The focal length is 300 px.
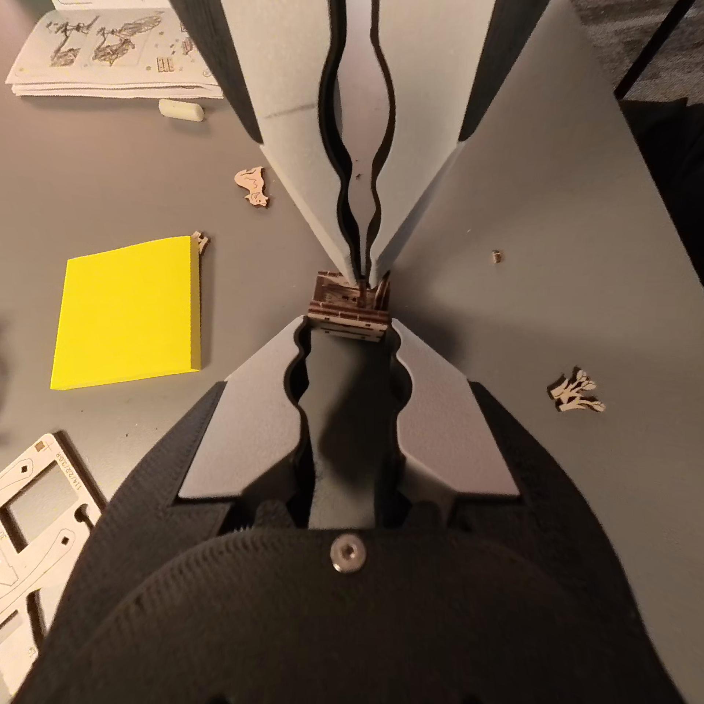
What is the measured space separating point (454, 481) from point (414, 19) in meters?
0.103

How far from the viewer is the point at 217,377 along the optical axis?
0.156m

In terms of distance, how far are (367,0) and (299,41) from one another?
234mm

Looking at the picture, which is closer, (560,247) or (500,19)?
(500,19)

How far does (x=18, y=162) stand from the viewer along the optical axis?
20.6 centimetres

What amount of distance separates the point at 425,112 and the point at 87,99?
280 mm

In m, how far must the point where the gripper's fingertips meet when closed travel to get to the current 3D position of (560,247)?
0.118

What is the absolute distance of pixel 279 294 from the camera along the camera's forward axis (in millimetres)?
165

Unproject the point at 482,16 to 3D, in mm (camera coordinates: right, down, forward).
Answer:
(29, -73, 65)

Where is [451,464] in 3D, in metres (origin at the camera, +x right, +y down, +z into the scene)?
(0.023, 0.026, 0.069)

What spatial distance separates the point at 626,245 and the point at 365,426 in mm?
165

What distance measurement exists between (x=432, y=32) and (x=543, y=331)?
5.02 inches

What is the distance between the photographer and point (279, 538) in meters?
0.052

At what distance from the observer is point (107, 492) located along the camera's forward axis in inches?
5.74

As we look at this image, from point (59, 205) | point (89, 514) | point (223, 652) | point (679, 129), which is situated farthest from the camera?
point (679, 129)

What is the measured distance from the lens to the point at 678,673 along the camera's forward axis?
111 millimetres

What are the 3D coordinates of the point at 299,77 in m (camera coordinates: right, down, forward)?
(-0.014, -0.070, 0.075)

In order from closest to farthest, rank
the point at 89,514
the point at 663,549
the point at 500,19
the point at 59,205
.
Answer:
the point at 500,19
the point at 663,549
the point at 89,514
the point at 59,205

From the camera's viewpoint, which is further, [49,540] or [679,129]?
[679,129]

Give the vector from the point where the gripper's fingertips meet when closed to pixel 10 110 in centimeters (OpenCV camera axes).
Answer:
(-25.3, -16.4, 6.7)

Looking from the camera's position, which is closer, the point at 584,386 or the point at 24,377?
the point at 584,386

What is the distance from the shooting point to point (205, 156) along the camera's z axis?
193mm

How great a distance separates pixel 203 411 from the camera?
83mm

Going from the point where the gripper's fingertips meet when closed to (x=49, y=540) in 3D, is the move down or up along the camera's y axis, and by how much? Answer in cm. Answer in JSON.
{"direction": "down", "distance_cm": 10.4}

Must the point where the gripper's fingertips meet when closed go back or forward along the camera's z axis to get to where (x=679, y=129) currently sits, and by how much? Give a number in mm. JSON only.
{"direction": "forward", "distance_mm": 113}

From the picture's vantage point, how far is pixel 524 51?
19.2cm
